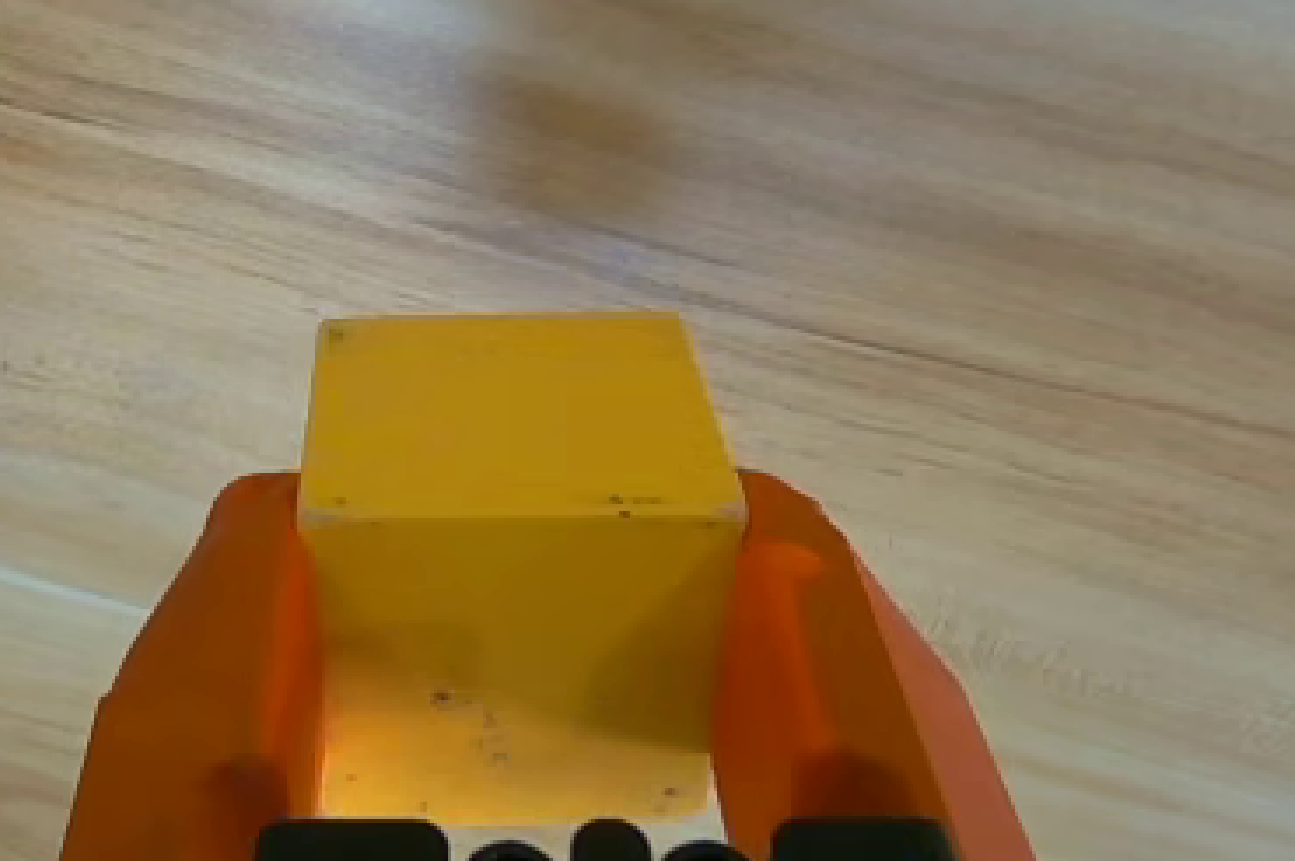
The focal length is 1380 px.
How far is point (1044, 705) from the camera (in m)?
0.255
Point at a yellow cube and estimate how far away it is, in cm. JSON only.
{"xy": [519, 495], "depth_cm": 12.8}
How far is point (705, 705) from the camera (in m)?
0.140
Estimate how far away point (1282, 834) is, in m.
0.265
